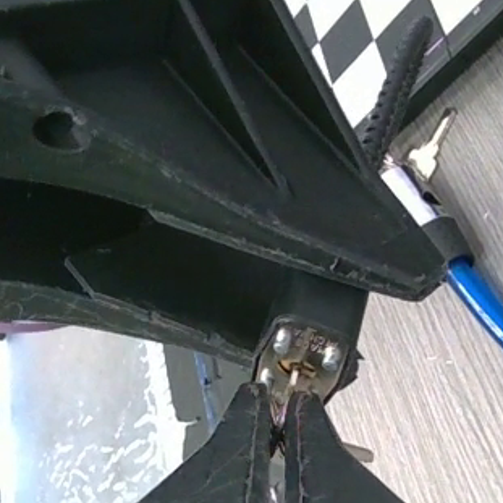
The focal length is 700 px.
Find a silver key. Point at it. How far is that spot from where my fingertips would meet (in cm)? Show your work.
Where the fingertips would meet: pixel (280, 400), depth ≈ 14.9 cm
Silver key: pixel (421, 160), depth ≈ 35.4 cm
Forward = object depth - fingertip depth = 35.4 - 14.9 = 20.5 cm
Right of the fingertips ≈ 6.7 cm
Down from the fingertips ≈ -9.8 cm
Distance = √(forward² + right² + down²) = √(20.5² + 6.7² + (-9.8)²) = 23.7 cm
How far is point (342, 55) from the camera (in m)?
0.39
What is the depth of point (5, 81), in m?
0.11
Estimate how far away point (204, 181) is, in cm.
13.1
